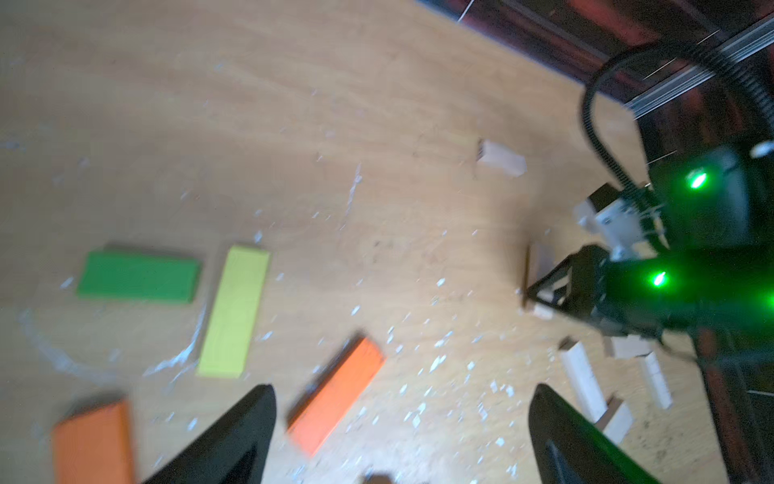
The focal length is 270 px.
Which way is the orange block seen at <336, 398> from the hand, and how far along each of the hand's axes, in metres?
0.050 to the left, 0.122 down, 0.085 forward
